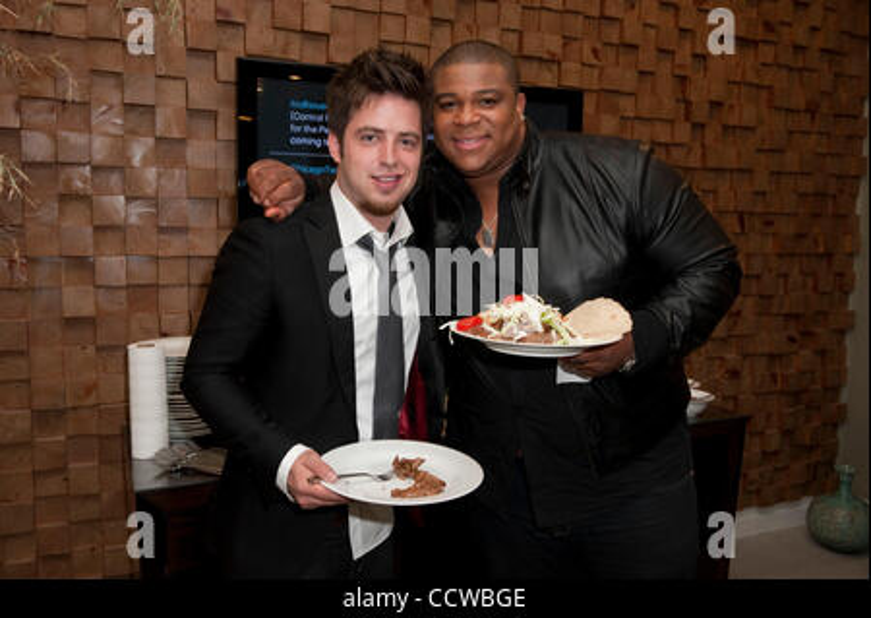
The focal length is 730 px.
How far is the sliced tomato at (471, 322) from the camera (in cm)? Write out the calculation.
Edge pixels: (455, 326), (482, 321)
Real size ≈ 6.7 cm
Apparent size = sqrt((482 - 455)^2 + (326 - 321)^2) = 27 px
Depth = focal length * real size / apparent size = 730 * 6.7 / 27 = 181.1 cm
